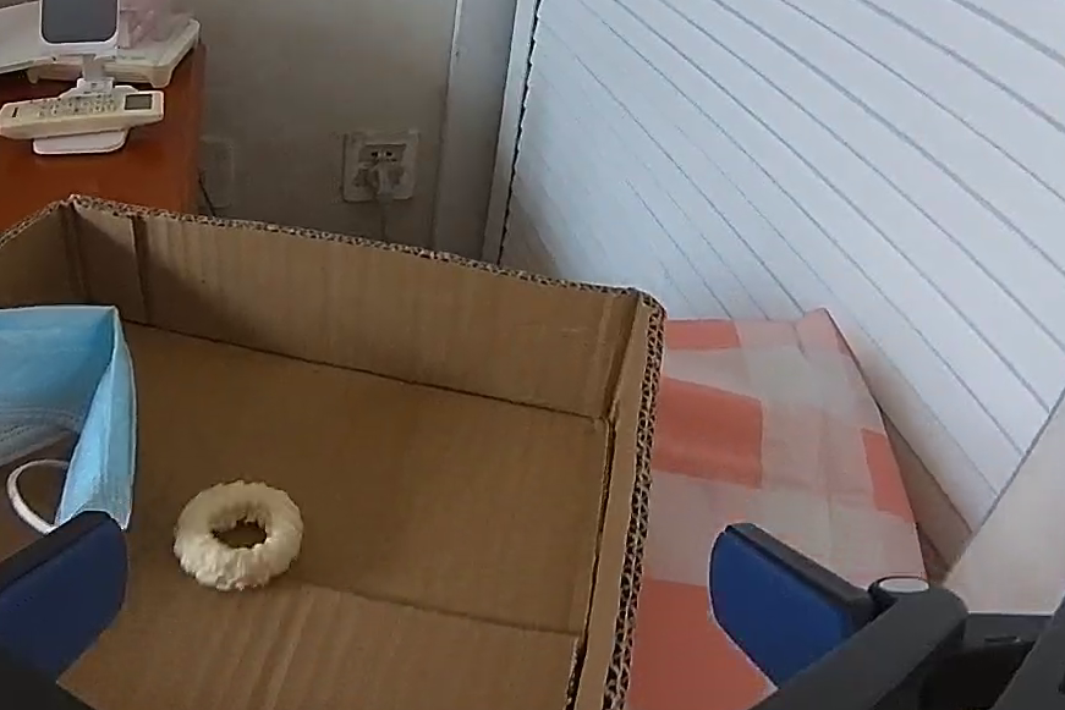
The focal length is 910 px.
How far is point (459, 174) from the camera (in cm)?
105.6
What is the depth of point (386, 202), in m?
1.081
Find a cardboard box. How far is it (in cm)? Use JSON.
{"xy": [449, 417], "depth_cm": 36.5}
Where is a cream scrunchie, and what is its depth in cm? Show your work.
Location: (231, 505)
Opposite edges: (175, 535), (301, 535)
Size in the image = 301 - 175 = 126 px
Real size ≈ 4.1 cm
Depth = focal length · real size / size in the image = 910 · 4.1 / 126 = 29.6 cm
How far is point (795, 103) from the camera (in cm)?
47.6
